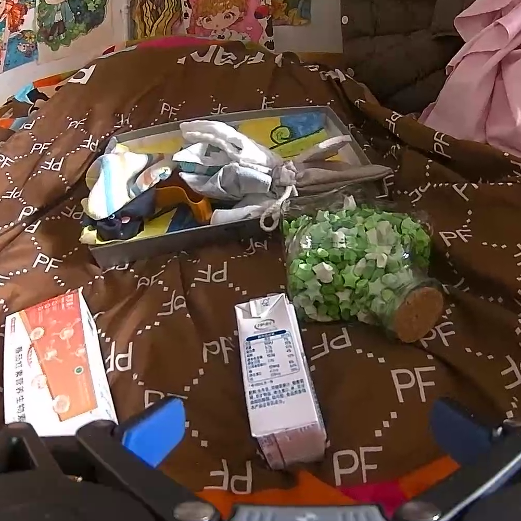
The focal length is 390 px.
The width of the milk carton is 41 mm.
Relative to the camera, the grey drawstring pouch sits at a depth of 399 mm.
The grey tray is at a depth of 412 mm.
The straight-line distance between the milk carton located at (277, 367) and the grey tray located at (157, 250) is 251 mm.
